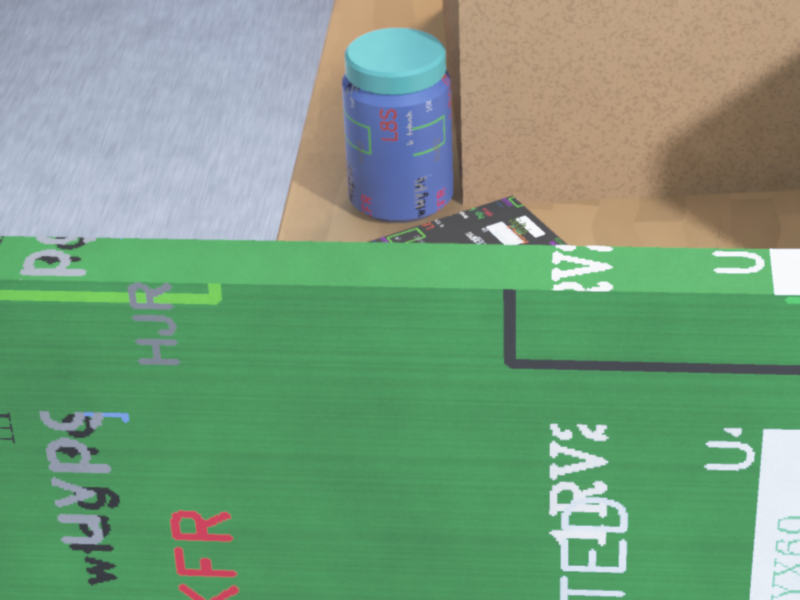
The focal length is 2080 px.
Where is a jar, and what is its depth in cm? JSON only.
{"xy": [397, 125], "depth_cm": 119.1}
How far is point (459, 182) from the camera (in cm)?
127.1
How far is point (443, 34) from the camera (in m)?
1.43
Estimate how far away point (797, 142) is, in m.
1.23
